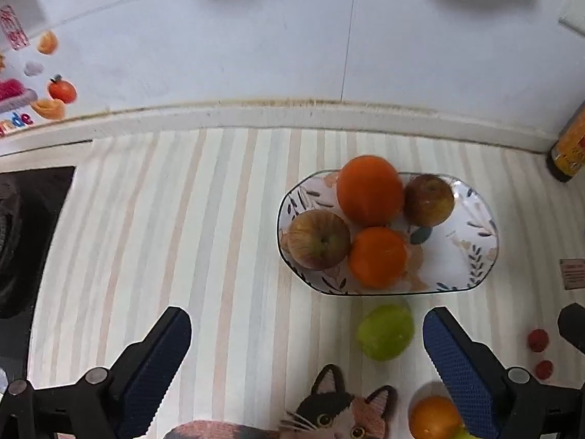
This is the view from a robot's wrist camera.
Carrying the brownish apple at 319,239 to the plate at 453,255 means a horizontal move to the right in the frame.
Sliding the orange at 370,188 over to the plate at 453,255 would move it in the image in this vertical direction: down.
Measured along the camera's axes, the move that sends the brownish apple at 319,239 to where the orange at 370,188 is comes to 5 centimetres to the right, 5 centimetres up and 2 centimetres forward.
